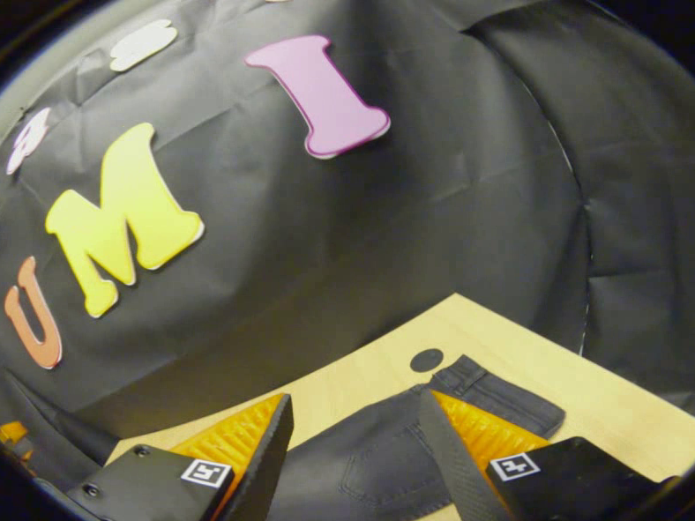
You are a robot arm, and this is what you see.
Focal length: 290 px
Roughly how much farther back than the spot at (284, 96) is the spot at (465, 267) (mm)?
135
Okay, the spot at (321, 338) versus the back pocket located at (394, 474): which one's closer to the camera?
back pocket located at (394, 474)
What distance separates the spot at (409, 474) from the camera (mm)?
207
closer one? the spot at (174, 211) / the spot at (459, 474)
spot at (459, 474)
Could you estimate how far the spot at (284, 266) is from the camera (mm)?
461
